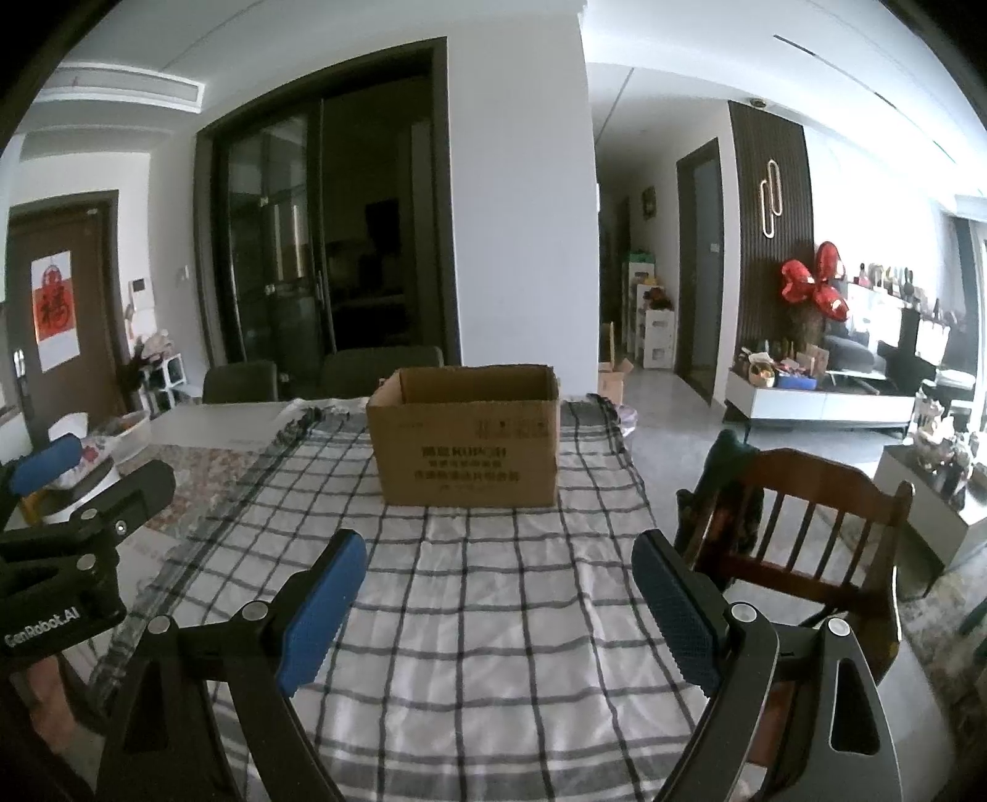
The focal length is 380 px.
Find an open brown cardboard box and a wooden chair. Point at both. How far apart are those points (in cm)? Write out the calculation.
Open brown cardboard box: pixel (468, 435), depth ≈ 44.4 cm
Wooden chair: pixel (796, 543), depth ≈ 42.4 cm
Difference across the image ≈ 51.1 cm
Depth difference = 44.4 − 42.4 = 2.0 cm
Straight-line distance = √(difference across the image² + depth difference²) = √(51.1² + 2.0²) = 51.1 cm
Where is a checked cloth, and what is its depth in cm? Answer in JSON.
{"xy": [493, 617], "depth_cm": 32.8}
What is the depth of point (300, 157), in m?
1.38
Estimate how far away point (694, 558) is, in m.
0.42
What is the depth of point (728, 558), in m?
0.49
